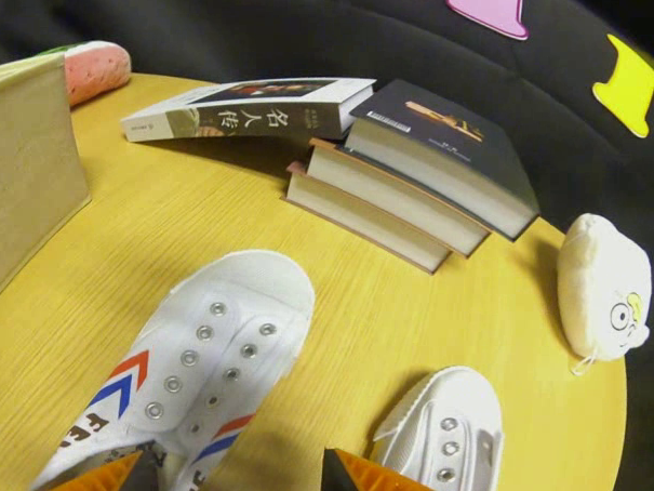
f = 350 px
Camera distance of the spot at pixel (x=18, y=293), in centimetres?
Around 20.8 centimetres

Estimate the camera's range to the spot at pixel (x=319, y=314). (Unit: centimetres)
Around 26.7 centimetres

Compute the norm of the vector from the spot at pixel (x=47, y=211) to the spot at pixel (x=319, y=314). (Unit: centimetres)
Around 25.1 centimetres

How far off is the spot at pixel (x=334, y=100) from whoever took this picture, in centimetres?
Around 28.4 centimetres

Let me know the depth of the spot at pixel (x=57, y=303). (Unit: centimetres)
Around 21.3 centimetres

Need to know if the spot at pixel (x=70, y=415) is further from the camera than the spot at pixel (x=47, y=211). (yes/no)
No

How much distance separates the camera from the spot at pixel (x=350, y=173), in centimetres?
Around 31.4 centimetres

